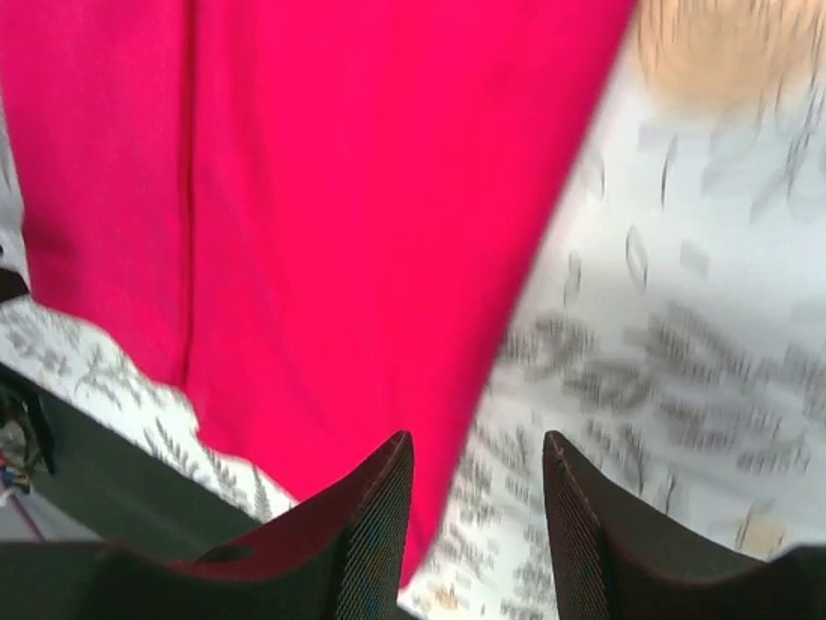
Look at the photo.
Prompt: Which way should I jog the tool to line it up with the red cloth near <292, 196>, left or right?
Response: That's left.

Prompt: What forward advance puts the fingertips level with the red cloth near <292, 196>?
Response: About 7.7 centimetres along the axis.

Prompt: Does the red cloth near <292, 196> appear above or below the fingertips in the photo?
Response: In the photo, the red cloth near <292, 196> is above the fingertips.

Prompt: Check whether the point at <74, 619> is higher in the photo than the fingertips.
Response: No.

